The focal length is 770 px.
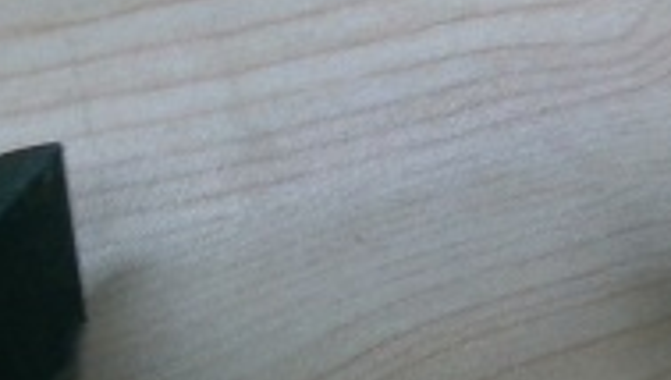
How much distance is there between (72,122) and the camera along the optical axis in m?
0.115

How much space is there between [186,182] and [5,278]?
3.8cm

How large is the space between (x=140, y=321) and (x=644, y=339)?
0.066 metres

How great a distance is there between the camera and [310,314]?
0.101m

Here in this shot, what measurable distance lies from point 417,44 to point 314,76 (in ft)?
0.055

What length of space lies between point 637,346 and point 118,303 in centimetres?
6.8

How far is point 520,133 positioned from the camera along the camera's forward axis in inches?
4.46

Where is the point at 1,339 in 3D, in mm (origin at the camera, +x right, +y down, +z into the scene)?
(-33, 15, 75)

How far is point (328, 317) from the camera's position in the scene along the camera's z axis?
0.101 metres

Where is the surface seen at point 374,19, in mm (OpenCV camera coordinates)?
(6, -27, 123)

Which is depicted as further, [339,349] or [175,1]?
[175,1]

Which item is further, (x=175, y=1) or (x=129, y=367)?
(x=175, y=1)

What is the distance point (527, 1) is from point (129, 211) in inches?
2.75

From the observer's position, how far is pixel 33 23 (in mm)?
123

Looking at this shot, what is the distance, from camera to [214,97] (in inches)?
4.60

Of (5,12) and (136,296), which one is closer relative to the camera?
(136,296)

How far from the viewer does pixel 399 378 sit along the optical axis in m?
0.098

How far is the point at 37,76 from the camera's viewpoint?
0.119 metres

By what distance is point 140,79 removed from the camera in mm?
118

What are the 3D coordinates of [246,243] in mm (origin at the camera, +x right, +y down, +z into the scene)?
(-12, 7, 106)
